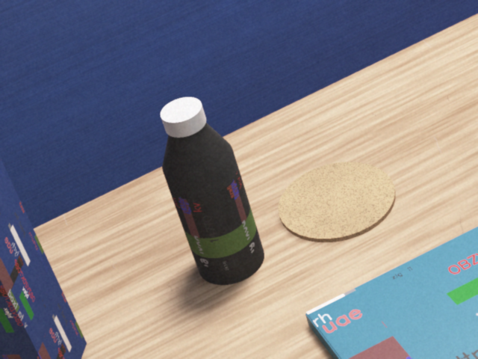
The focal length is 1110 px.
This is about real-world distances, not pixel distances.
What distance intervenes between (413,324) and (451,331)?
0.088 ft

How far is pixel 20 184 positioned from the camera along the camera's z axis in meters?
1.164

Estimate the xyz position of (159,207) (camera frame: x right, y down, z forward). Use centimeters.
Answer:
(-6.7, 2.4, 93.8)

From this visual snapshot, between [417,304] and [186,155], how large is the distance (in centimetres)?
19.1

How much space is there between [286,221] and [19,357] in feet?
0.786

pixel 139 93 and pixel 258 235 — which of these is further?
pixel 139 93

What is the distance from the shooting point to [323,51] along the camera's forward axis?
1.251m

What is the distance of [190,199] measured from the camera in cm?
79.2

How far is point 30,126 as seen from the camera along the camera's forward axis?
1.137 meters

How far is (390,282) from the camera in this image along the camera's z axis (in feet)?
2.568

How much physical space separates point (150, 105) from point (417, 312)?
513mm

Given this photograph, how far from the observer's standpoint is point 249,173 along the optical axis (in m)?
0.945

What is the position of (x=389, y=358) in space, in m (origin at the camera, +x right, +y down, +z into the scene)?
(0.099, 0.118, 0.727)

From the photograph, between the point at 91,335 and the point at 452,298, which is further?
the point at 91,335

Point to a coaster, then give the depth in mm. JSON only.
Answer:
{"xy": [337, 202], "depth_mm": 880}

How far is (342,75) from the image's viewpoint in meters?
1.278

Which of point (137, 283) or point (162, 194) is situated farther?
point (162, 194)

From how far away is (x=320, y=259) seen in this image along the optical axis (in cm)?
83.8
